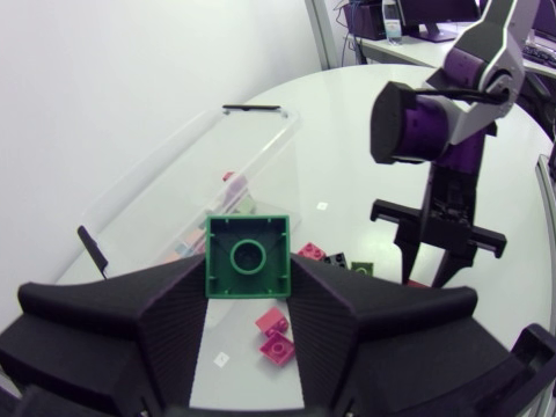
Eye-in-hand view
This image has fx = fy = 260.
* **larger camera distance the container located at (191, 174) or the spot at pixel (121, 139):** the spot at pixel (121, 139)
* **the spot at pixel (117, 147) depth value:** 0.547 m
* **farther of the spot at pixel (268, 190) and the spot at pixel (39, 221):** the spot at pixel (39, 221)
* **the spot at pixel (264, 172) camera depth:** 0.299 m
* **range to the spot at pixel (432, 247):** 0.325 m
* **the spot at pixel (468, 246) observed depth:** 0.216 m
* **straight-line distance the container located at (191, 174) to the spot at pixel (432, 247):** 0.388 m
